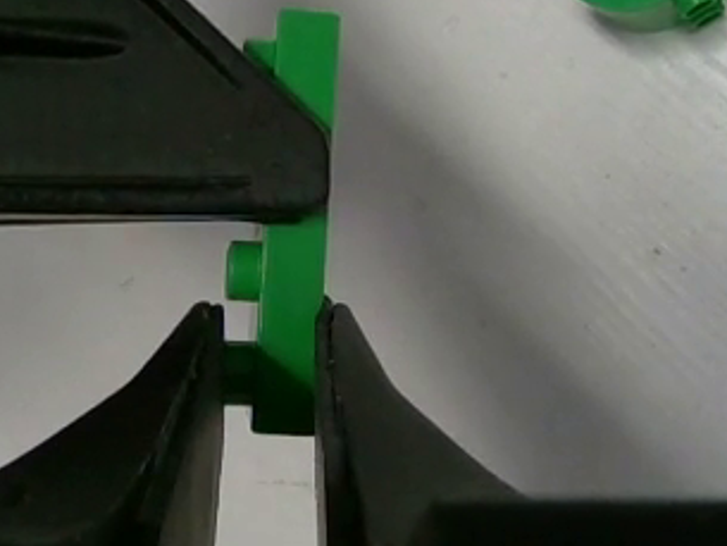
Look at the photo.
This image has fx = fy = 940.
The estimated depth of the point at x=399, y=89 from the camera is 28.9 centimetres.
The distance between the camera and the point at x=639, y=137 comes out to 25.6 centimetres.
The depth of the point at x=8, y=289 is 37.5 centimetres.
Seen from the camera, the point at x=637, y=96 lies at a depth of 25.5 centimetres.
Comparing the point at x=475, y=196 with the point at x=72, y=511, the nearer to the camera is the point at x=72, y=511.
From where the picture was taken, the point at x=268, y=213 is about 13.2 centimetres away.
